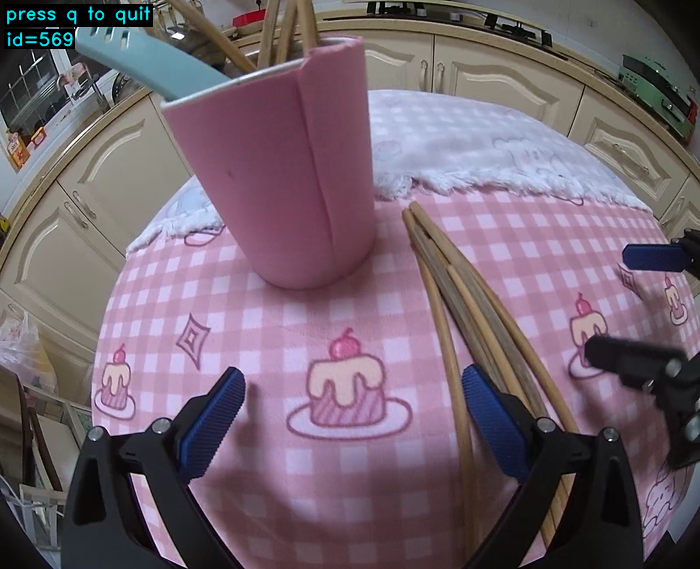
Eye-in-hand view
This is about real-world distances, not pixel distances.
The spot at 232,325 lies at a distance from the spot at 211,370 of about 0.03 metres.
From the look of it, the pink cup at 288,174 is 0.08 metres from the camera.
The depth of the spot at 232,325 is 0.14 metres.
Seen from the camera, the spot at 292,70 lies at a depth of 0.05 metres.
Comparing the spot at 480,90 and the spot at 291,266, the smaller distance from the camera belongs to the spot at 291,266.
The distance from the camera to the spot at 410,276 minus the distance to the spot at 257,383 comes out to 0.02 metres.
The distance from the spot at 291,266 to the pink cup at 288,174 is 0.05 metres.
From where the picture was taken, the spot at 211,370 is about 0.12 metres away.
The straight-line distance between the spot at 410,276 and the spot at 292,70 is 0.11 metres.
